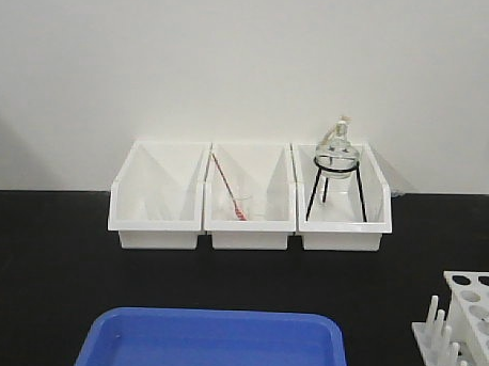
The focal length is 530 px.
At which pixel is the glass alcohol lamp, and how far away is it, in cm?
(338, 161), 94.1 cm
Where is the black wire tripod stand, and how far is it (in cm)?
(319, 168), 104.7 cm
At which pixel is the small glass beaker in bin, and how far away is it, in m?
(241, 200), 1.044 m
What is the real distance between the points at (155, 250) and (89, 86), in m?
0.348
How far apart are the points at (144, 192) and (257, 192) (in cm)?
23.2
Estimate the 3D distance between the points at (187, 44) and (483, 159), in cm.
63.7
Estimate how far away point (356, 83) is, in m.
1.000
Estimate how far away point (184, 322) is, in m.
0.724
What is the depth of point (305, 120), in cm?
103.3
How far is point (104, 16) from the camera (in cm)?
96.2
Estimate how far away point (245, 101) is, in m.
1.025
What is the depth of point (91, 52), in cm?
98.8
